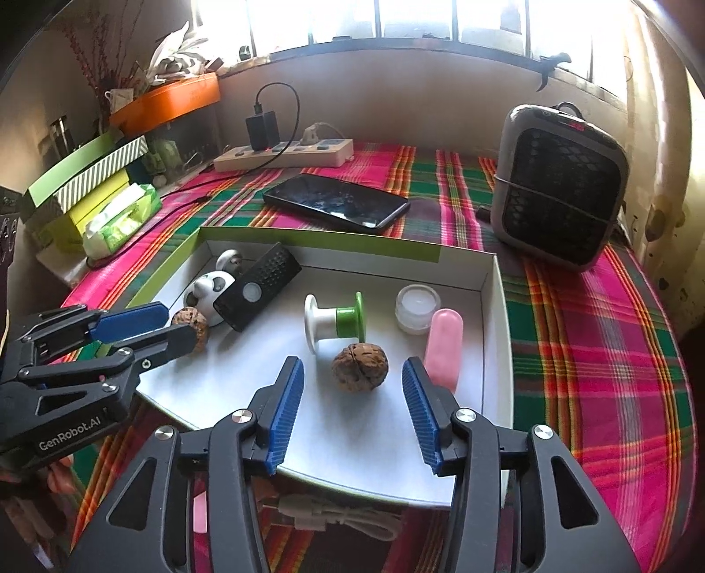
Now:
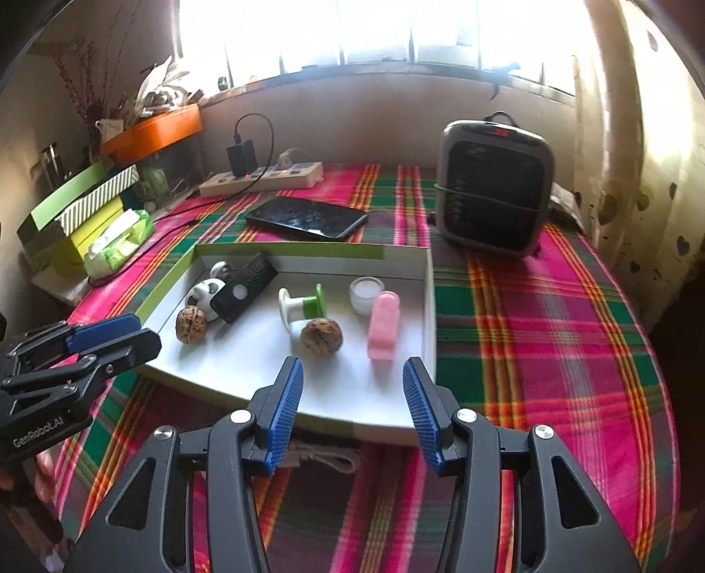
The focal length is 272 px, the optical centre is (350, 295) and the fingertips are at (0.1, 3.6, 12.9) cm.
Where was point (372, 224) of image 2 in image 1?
[413, 213]
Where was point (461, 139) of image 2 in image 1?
[532, 126]
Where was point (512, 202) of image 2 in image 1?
[580, 207]
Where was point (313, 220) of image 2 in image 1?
[344, 204]
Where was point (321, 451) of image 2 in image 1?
[354, 517]
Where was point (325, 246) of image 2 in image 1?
[361, 239]
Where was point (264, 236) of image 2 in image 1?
[284, 218]
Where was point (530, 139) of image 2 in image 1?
[606, 139]
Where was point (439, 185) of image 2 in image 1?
[501, 177]
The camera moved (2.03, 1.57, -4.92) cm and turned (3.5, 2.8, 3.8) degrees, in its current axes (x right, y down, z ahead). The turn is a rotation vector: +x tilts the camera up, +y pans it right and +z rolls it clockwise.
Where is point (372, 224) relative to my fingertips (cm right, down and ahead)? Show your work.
Same point in image 1: (413, 213)
Lens distortion: too large to triangulate
Depth by eye ≈ 31.9 cm
Right of the camera ≈ 2.6 cm
Down from the camera ≈ -8.6 cm
From the fingertips = (right, down, depth) - fingertips = (2.6, -8.6, 31.9) - (0.1, 3.6, 12.9) = (2.5, -12.2, 19.0) cm
Would closing now pinch that exact spot? no
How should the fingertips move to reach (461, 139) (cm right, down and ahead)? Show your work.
Same point in image 1: (532, 126)
Lens distortion: too large to triangulate
Depth by eye ≈ 20.2 cm
Right of the camera ≈ 10.0 cm
Down from the camera ≈ -14.2 cm
From the fingertips = (right, down, depth) - fingertips = (10.0, -14.2, 20.2) - (0.1, 3.6, 12.9) = (9.9, -17.8, 7.3) cm
Would closing now pinch that exact spot? no
